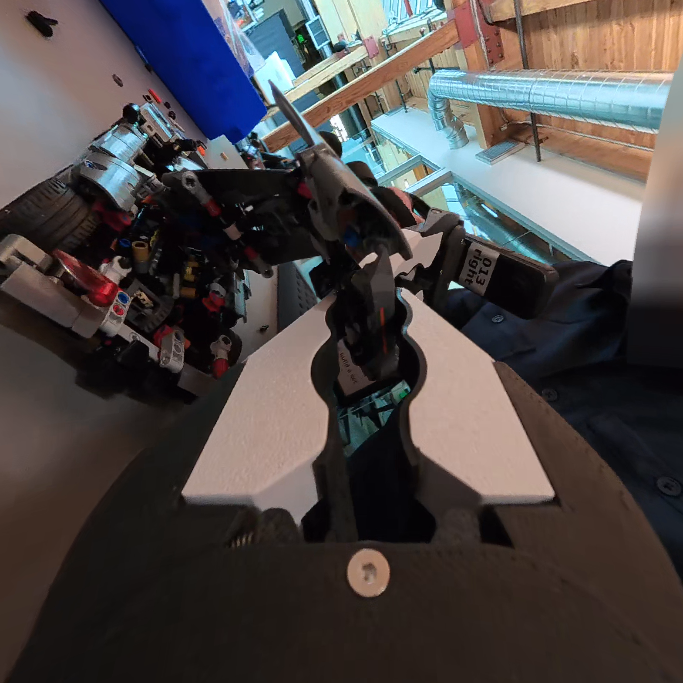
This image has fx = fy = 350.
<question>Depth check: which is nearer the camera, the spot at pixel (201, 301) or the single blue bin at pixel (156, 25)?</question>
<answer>the spot at pixel (201, 301)</answer>
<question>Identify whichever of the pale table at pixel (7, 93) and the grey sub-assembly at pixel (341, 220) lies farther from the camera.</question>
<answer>the pale table</answer>
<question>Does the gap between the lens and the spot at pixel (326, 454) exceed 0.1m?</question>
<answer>no</answer>
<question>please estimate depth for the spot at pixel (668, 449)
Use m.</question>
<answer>~0.268m</answer>
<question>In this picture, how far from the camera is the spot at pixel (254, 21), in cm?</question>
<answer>~468.1cm</answer>
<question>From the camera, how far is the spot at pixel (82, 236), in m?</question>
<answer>~0.161m</answer>
